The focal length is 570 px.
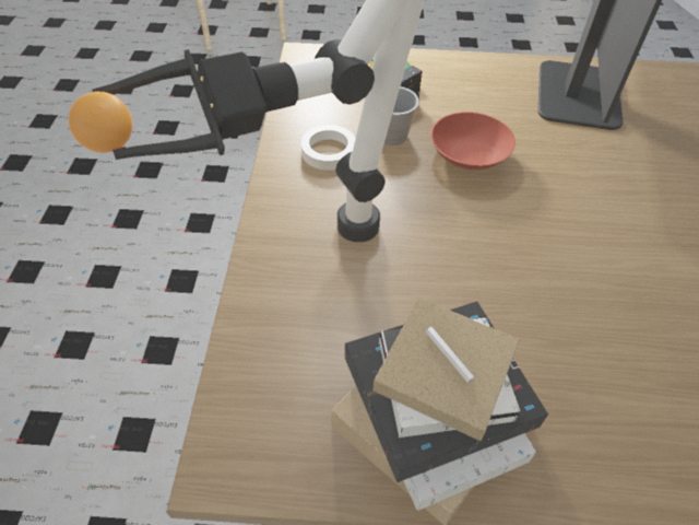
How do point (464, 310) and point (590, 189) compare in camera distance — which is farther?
point (590, 189)

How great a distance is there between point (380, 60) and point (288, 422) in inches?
19.24

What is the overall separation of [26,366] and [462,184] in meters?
1.443

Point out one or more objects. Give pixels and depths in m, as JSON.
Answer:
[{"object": "bowl", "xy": [472, 140], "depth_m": 1.128}, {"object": "monitor", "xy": [616, 61], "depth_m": 0.963}, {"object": "box", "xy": [437, 377], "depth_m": 0.610}]

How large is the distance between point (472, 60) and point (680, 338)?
2.524ft

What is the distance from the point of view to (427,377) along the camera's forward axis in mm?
610

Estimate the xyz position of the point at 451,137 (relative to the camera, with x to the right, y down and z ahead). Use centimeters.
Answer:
(20.0, -24.5, 112.4)

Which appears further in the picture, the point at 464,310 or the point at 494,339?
the point at 464,310

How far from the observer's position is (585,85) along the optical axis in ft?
4.076

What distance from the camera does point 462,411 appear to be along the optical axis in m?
0.586

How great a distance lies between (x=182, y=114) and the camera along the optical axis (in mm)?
2528

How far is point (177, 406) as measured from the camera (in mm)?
1662

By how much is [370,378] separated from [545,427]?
0.880 feet

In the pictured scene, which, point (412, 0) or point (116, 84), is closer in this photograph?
point (116, 84)

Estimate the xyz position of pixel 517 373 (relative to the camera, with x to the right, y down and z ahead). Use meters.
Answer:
(0.197, 0.130, 0.673)

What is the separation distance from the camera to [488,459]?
64.6 centimetres

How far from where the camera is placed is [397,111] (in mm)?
1132

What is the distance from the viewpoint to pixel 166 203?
2178 mm
